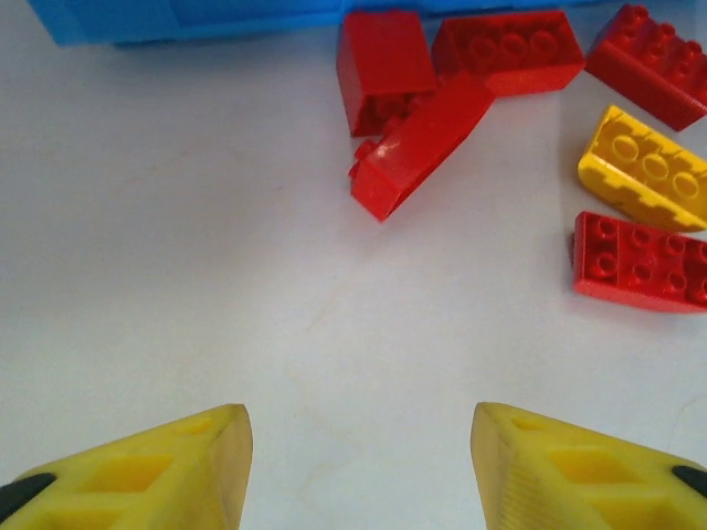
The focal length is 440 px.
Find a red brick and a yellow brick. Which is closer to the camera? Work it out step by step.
Red brick: at (403, 142), depth ≈ 16.2 cm
Yellow brick: at (647, 167), depth ≈ 19.8 cm
Comparison: 16.2 < 19.8
Closer to the camera: red brick
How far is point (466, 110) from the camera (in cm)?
17.0
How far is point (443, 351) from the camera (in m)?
0.18
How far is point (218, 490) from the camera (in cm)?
7.4
